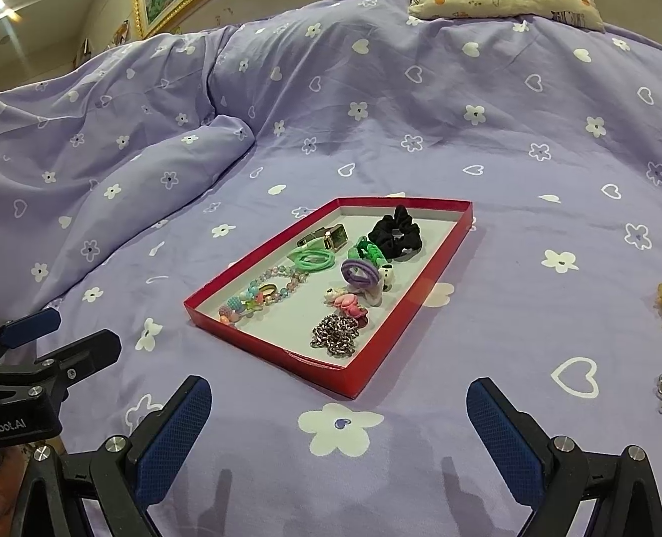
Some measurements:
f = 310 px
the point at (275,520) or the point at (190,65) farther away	The point at (190,65)
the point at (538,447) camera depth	58 mm
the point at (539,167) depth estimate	411 mm
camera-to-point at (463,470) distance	114 mm
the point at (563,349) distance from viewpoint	166 mm
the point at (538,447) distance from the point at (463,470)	74 mm
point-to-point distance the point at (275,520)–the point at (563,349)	210 mm
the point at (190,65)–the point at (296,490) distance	1118 mm
